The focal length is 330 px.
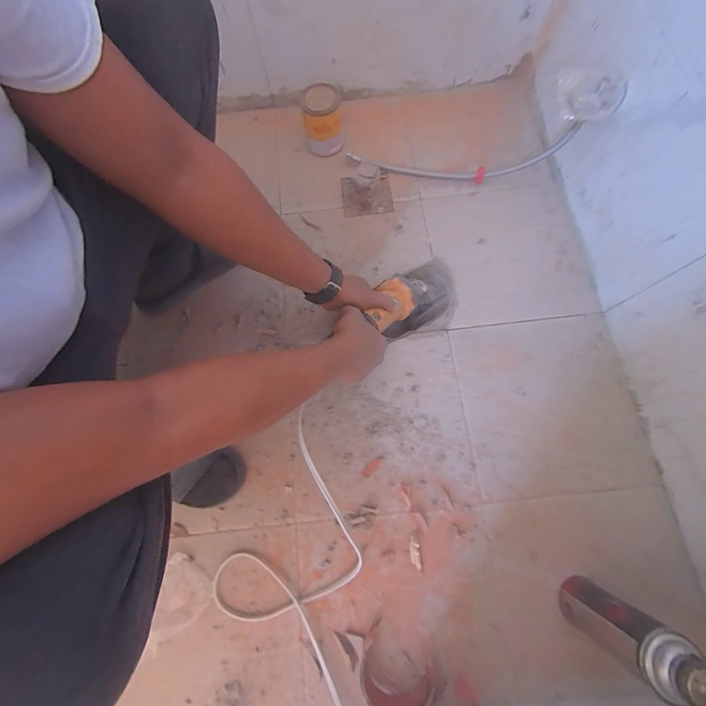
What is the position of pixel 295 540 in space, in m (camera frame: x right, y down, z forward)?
(-0.091, 0.296, 0.526)

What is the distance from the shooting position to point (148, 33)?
0.977 ft

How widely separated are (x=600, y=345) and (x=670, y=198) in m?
0.24

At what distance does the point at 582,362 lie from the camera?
0.60 meters

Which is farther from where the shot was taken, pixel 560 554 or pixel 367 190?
pixel 367 190

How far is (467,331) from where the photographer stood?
2.028 feet

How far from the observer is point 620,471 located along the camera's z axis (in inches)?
21.34

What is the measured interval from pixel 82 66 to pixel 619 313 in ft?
2.44

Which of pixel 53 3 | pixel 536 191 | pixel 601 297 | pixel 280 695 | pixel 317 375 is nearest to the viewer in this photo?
pixel 53 3

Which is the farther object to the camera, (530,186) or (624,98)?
(530,186)

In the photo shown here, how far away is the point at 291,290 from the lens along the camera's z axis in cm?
65.5

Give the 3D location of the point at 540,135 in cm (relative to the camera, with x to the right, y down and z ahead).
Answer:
(41.1, -47.6, 72.8)

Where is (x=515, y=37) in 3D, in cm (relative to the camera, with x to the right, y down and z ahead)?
(34.2, -66.1, 69.8)

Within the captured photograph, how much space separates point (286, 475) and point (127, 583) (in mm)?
340

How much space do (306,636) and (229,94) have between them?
106.5 cm

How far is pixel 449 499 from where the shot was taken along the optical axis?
537 millimetres

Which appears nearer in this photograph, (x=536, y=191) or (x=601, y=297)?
(x=601, y=297)

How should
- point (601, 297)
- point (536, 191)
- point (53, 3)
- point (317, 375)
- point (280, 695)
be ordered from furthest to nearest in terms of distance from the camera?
point (536, 191) > point (601, 297) > point (280, 695) > point (317, 375) > point (53, 3)

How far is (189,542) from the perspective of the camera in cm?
52.6

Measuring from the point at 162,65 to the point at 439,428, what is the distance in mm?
575

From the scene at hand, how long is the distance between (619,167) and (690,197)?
14.3 centimetres

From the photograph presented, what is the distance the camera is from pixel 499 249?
66.7 centimetres

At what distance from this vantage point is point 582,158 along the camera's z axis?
63.0 cm
